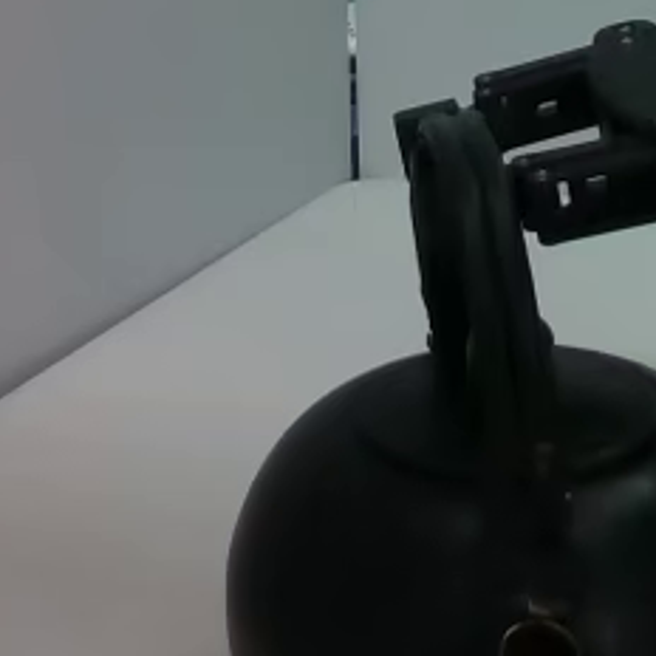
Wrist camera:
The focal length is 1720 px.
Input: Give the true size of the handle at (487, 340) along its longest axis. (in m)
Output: 0.079 m
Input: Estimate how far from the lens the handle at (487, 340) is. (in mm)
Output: 365 mm
